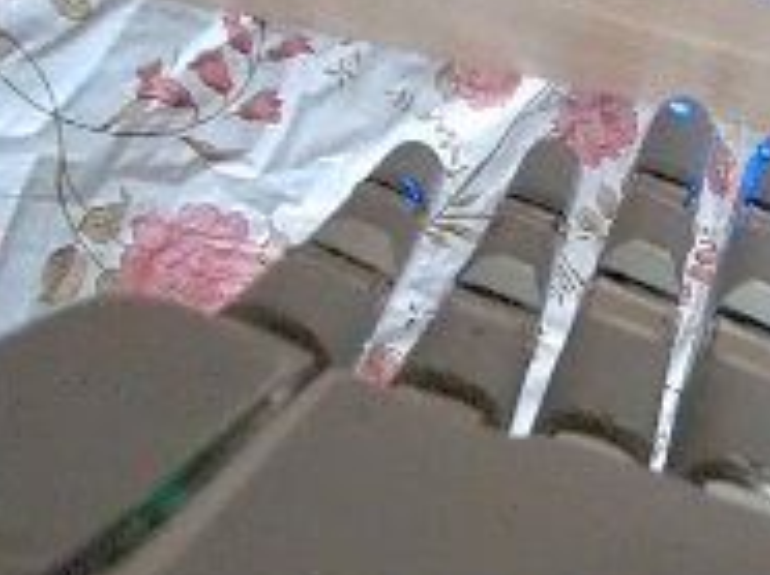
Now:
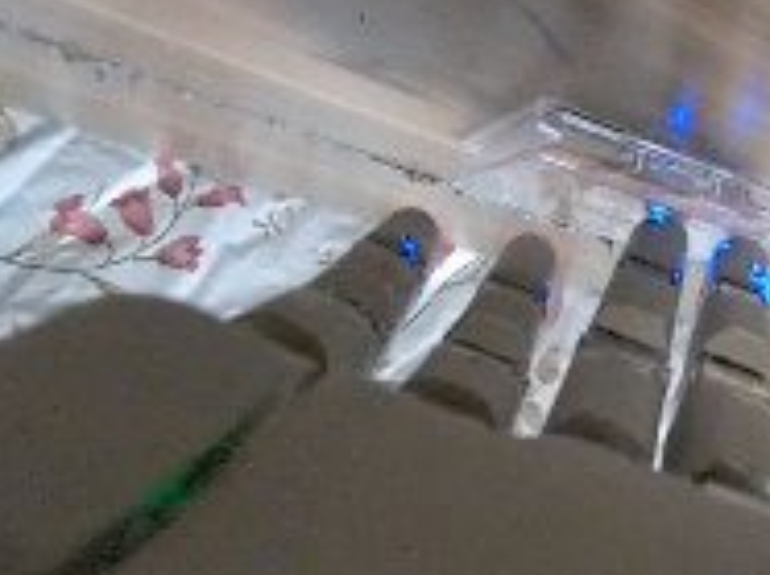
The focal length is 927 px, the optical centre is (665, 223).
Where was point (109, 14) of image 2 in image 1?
out of view
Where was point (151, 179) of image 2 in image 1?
[221, 39]
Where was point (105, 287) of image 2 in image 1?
[195, 150]
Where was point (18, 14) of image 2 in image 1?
out of view
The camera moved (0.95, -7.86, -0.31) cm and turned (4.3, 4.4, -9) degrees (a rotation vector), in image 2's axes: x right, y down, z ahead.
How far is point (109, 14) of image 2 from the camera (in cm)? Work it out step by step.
Same point in image 1: out of view, so can't triangulate
Estimated depth ≈ 21.7 cm
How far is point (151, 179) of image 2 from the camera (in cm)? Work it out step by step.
Same point in image 1: (221, 39)
Lens distortion: small, but non-square pixels can throw off triangulation
Estimated depth ≈ 52.5 cm
